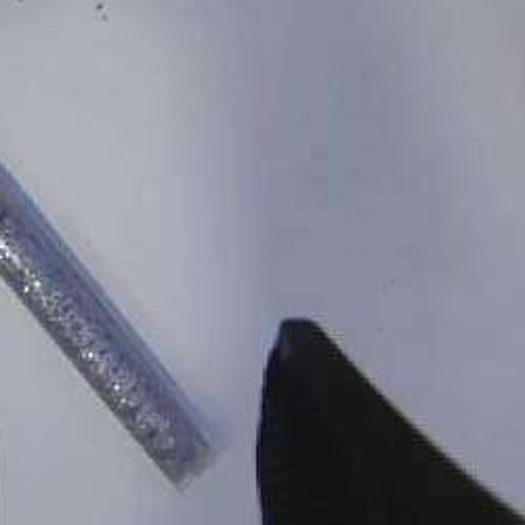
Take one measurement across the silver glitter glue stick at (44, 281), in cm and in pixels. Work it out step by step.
Physical size ~ 1.7 cm
Endpoints: (21, 301), (73, 259)
Apparent size = sqrt((73 - 21)**2 + (301 - 259)**2) = 67 px
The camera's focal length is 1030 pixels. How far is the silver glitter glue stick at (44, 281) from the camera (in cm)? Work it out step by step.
Depth = focal length * physical size / apparent size = 1030 * 1.7 / 67 = 26.1 cm
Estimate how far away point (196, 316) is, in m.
0.27
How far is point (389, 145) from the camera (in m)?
0.26
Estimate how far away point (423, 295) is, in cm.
27.3
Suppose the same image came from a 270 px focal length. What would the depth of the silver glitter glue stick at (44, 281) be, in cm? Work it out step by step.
Depth = focal length * physical size / apparent size = 270 * 1.7 / 67 = 6.9 cm
